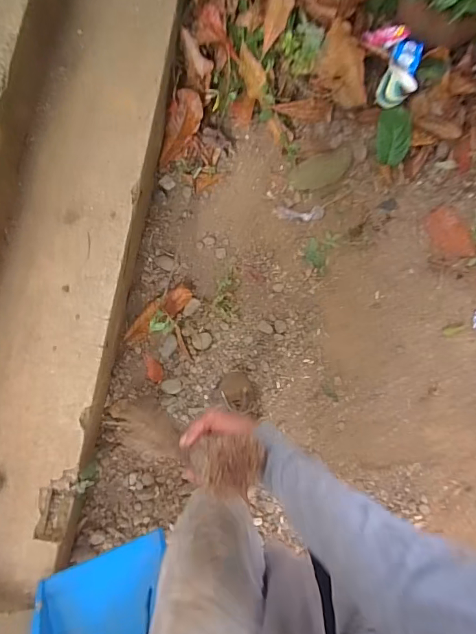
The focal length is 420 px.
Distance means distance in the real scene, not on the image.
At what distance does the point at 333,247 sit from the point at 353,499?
3.080 ft

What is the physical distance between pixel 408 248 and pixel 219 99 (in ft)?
2.388

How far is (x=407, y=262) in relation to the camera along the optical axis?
1288mm

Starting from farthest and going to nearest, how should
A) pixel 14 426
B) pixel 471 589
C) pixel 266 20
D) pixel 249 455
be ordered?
pixel 266 20
pixel 14 426
pixel 249 455
pixel 471 589

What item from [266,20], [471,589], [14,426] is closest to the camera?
[471,589]

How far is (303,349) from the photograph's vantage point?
48.57 inches

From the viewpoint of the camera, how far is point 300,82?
49.66 inches

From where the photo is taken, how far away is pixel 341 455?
1202 millimetres

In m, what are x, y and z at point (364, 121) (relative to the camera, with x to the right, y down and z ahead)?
(0.388, -0.604, 1.279)

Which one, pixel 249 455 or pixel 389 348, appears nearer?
pixel 249 455

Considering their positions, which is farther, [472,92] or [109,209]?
[472,92]

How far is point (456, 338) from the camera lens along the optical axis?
1263mm

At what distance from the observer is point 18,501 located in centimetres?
96.4

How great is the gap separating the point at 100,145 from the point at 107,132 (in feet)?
0.132

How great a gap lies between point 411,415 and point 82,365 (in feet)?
3.044

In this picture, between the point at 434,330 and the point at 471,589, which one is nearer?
the point at 471,589

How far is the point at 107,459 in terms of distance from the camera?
1137mm

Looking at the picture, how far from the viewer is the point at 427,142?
1252 mm

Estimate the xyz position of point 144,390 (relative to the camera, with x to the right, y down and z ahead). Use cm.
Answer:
(-26.6, 20.6, 118.1)

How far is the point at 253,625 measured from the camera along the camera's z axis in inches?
20.75

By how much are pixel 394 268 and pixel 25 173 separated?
1063 mm

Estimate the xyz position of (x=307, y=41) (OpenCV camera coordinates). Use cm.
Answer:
(20.6, -82.3, 122.1)

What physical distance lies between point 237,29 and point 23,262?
36.10 inches
